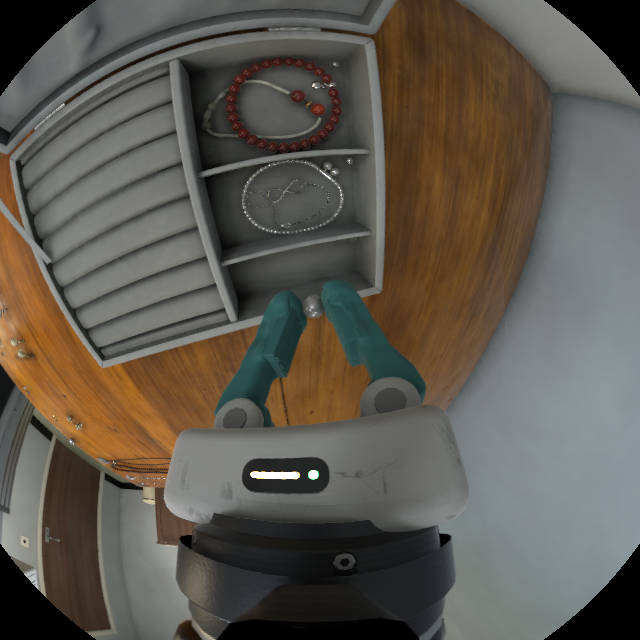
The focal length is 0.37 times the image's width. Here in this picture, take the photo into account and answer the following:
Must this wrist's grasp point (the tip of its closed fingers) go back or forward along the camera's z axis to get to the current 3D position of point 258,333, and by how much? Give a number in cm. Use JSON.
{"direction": "back", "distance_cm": 1.8}

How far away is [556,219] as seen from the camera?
21.3 cm

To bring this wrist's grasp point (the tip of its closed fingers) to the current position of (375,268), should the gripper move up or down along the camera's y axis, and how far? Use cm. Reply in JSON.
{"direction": "up", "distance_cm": 2.8}

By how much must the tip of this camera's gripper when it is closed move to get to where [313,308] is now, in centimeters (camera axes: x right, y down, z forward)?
(0.0, 0.3, -0.9)

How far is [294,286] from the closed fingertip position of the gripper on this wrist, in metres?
0.07

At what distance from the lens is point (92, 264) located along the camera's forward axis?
0.10 metres

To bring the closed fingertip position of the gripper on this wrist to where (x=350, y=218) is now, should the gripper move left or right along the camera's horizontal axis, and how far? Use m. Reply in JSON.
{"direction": "right", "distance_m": 0.026}

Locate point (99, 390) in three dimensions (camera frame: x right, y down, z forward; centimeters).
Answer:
(-25.7, 8.2, 17.9)

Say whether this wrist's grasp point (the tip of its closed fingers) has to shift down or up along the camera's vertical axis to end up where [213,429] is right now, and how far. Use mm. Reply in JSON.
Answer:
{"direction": "down", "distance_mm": 38}

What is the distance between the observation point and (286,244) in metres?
0.14

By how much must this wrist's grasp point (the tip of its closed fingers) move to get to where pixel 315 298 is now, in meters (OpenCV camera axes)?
(0.001, -0.002, -0.007)

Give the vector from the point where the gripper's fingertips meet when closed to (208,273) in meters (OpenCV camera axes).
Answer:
(-0.066, -0.020, 0.009)

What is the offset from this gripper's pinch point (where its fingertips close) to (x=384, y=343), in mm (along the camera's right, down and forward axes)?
(26, 17, -41)

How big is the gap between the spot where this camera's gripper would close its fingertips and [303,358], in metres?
0.13

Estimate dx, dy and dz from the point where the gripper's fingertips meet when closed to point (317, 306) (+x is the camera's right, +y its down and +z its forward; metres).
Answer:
(0.002, 0.002, -0.008)

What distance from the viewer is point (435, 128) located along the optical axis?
135mm

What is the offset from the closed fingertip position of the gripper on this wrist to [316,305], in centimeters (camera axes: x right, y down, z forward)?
(0.1, 0.2, -0.9)
